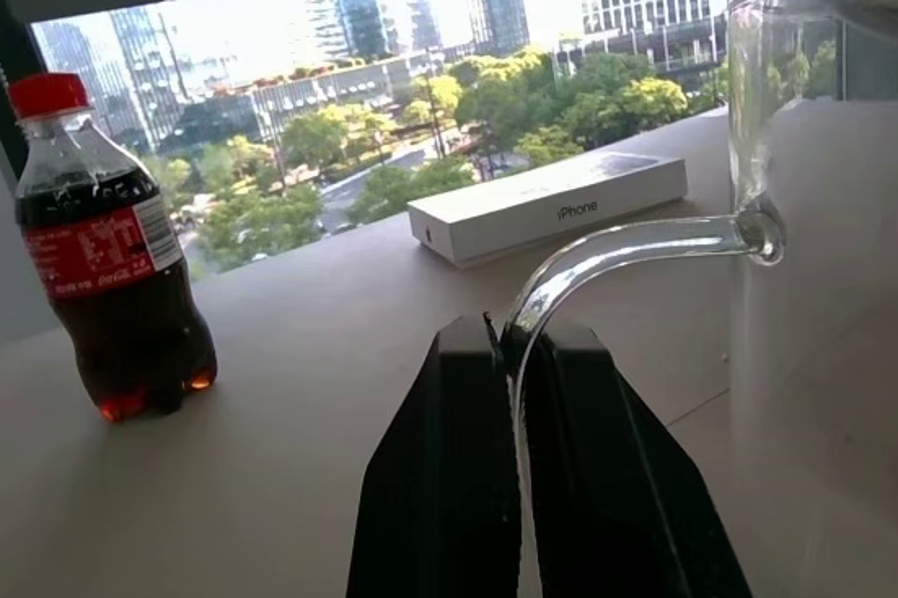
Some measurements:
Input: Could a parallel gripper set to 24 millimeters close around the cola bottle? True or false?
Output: False
